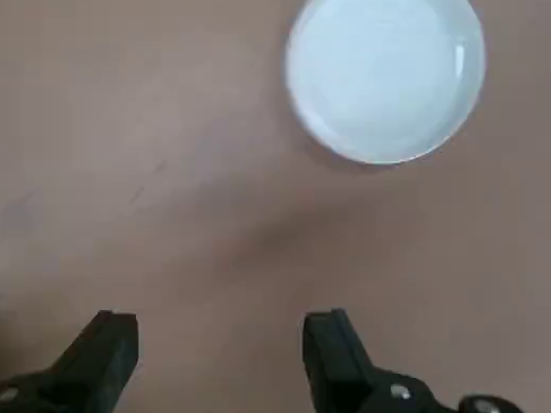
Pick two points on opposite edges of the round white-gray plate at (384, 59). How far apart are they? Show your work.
Physical size ~ 19.1 cm
Edges: (285, 63), (485, 63)
Size in pixels = 485 - 285 = 200 px
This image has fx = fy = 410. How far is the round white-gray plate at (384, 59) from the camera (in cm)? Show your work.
Distance from the camera = focal length * physical size / size in pixels = 410 * 19.1 / 200 = 39.2 cm
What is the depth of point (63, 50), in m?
0.394
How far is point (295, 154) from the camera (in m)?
0.410
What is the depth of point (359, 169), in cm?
41.2
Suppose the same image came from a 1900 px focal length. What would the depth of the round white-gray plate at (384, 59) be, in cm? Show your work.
Distance from the camera = focal length * physical size / size in pixels = 1900 * 19.1 / 200 = 181.4 cm
